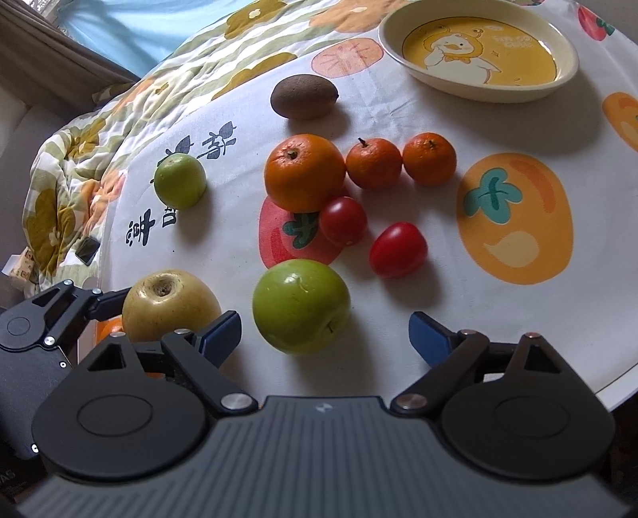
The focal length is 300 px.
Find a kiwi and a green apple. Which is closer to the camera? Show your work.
Kiwi: at (304, 96), depth ≈ 23.4 cm
Green apple: at (301, 305), depth ≈ 14.4 cm
Compare the depths: 14.4 < 23.4
Answer: green apple
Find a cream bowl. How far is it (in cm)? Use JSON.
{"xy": [479, 52], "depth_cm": 21.7}
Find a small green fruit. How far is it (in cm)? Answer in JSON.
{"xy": [180, 181], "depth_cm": 24.3}
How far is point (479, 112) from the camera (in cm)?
20.1
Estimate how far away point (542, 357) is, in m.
0.069
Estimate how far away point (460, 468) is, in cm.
3.6
